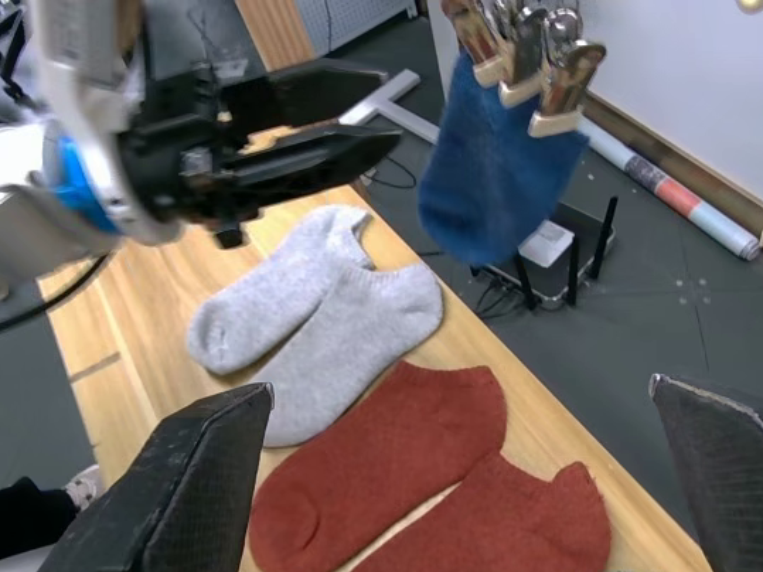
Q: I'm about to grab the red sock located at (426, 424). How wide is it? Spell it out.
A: Eight centimetres.
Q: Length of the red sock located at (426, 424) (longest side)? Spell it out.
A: Twenty centimetres.
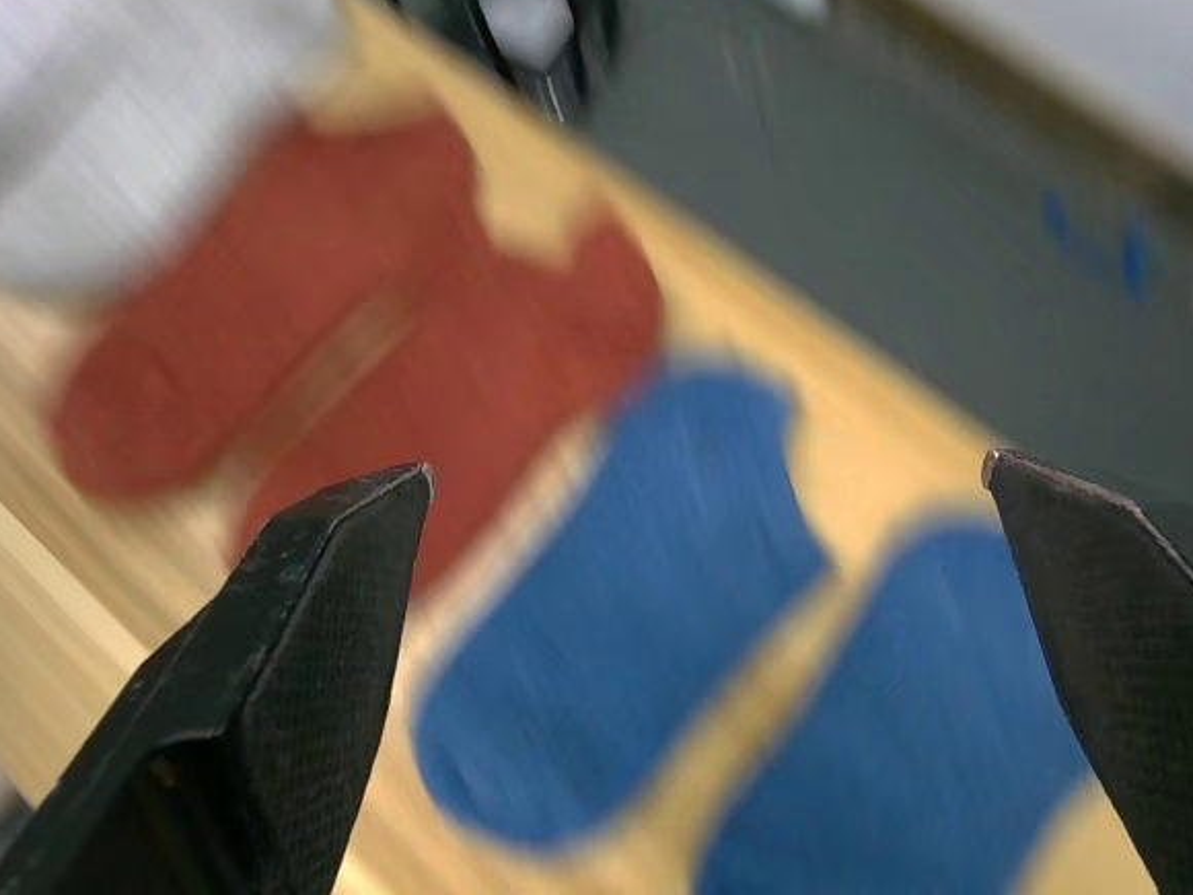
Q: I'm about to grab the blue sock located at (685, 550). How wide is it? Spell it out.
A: Eight centimetres.
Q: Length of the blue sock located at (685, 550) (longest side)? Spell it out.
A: Eighteen centimetres.
